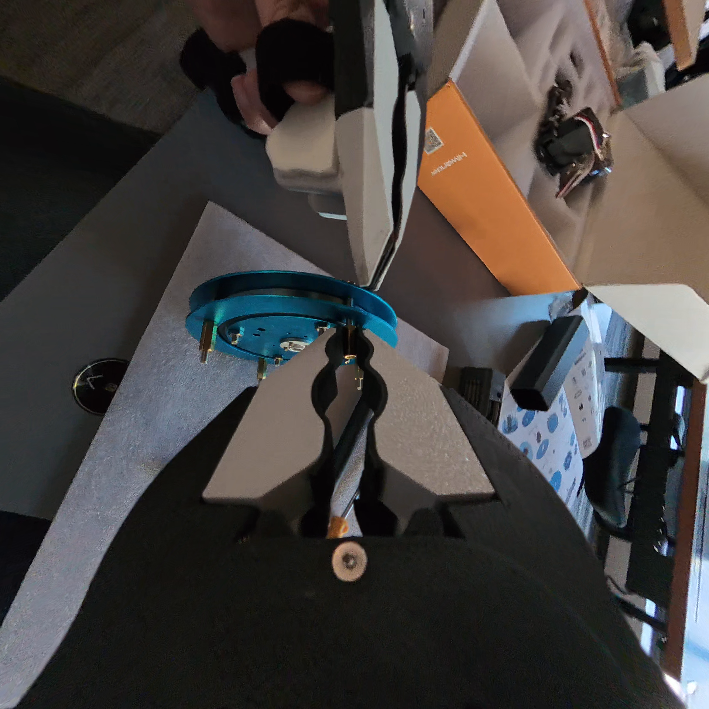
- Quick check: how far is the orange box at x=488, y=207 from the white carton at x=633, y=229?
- 28.7 centimeters.
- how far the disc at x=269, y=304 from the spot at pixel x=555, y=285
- 38.7 centimeters.
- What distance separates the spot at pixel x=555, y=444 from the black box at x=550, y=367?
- 16.4 centimeters.
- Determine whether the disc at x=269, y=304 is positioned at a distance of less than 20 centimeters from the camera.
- Yes.
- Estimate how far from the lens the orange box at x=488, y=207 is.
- 31.2 centimeters.
